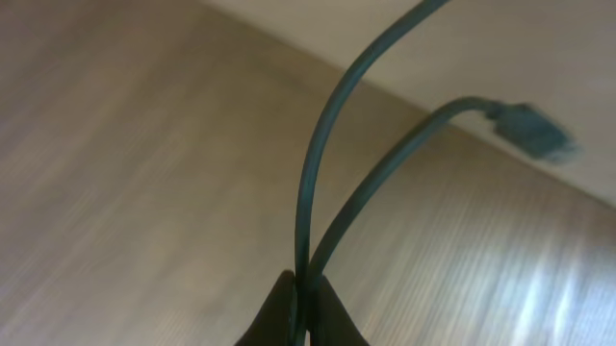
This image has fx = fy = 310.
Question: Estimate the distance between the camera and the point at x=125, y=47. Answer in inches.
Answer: Roughly 13.1 inches

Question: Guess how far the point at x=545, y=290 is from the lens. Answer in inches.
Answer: Roughly 10.4 inches

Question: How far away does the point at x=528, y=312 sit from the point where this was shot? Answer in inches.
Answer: Roughly 10.2 inches

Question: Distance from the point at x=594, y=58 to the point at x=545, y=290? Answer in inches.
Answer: Roughly 7.4 inches

